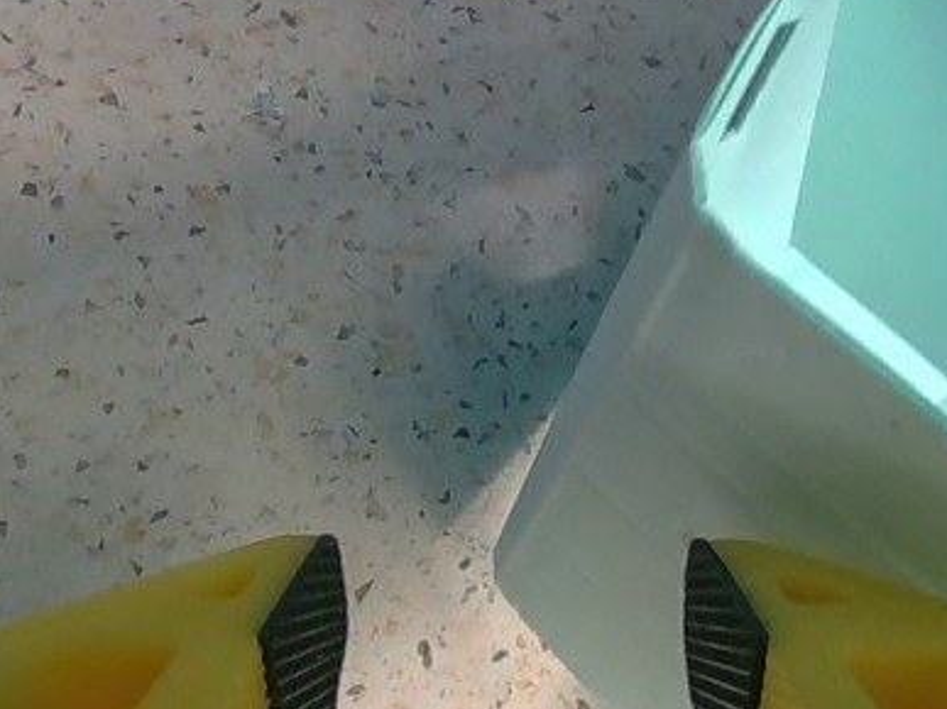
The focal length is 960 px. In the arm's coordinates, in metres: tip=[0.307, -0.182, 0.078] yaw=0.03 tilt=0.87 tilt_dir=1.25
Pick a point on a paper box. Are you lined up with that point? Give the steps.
Paper box: at (820, 387)
Spot straight below the gripper: (357, 575)
Error right in the image ≈ 0.016 m
Error up in the image ≈ 0.017 m
Image right, in the arm's axes = (cos(yaw), sin(yaw)) = (cos(0.03), sin(0.03)) = (1.000, 0.030)
Image up, in the arm's axes = (-sin(yaw), cos(yaw)) = (-0.030, 1.000)
Move = error right × image right + error up × image up = 0.016 × (1.000, 0.030) + 0.017 × (-0.030, 1.000) = (0.015, 0.017) m
Goal = tip + move = (0.307, -0.182) + (0.015, 0.017) = (0.322, -0.165) m
Length of the move = √(0.015² + 0.017²) = 0.023 m
Lined up (within 0.02 m)? 0.023 ≥ 0.02, so no
